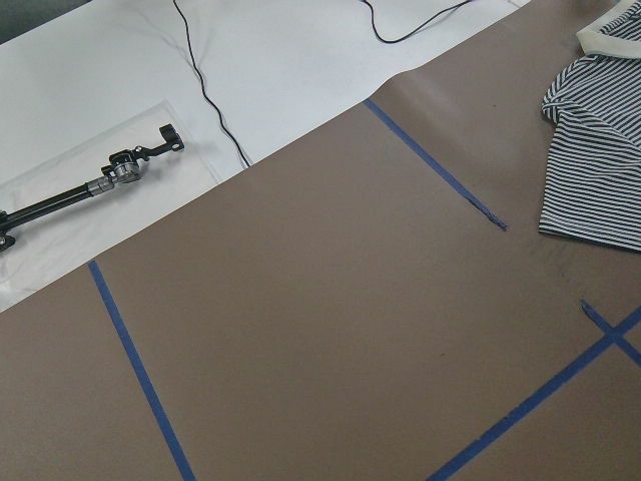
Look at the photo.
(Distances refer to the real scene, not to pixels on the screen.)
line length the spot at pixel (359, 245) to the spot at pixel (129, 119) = 51 centimetres.
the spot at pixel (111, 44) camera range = 91 centimetres.
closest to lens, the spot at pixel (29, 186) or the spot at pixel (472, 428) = The spot at pixel (472, 428).
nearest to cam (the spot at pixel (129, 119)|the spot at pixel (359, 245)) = The spot at pixel (359, 245).
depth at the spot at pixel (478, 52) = 65 centimetres.
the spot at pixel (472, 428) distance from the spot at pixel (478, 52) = 49 centimetres.
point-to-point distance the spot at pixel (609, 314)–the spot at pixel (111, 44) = 94 centimetres.
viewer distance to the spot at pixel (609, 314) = 46 centimetres.
